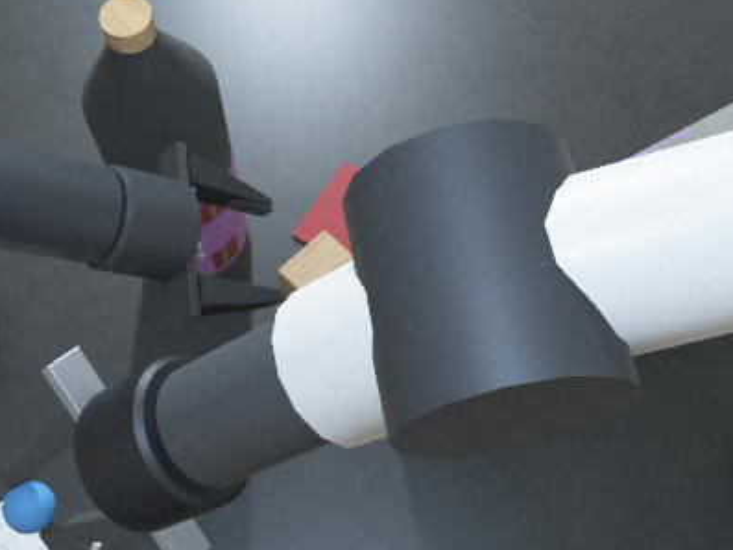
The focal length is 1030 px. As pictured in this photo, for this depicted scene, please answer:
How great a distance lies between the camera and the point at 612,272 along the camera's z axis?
0.32 meters

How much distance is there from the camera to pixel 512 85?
3.078ft

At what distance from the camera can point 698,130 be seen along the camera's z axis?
68.4 cm

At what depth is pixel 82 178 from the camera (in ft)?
1.71

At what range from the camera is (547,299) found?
0.31m

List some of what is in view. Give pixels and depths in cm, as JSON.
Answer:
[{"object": "bottle", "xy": [161, 109], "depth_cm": 62.2}]

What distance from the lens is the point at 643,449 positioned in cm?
80.2

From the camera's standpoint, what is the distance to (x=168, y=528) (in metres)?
0.45

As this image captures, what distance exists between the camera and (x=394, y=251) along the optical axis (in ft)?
1.08
